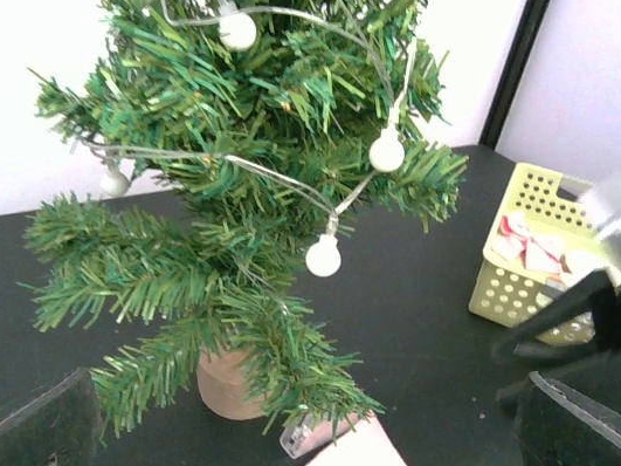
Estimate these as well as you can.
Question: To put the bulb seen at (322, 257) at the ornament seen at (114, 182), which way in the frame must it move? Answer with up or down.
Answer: up

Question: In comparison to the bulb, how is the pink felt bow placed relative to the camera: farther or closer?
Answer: farther

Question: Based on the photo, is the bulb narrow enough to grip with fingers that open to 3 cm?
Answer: yes

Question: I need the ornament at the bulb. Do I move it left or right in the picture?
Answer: right

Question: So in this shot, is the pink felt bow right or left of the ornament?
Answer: right

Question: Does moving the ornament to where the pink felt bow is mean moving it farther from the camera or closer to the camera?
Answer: farther

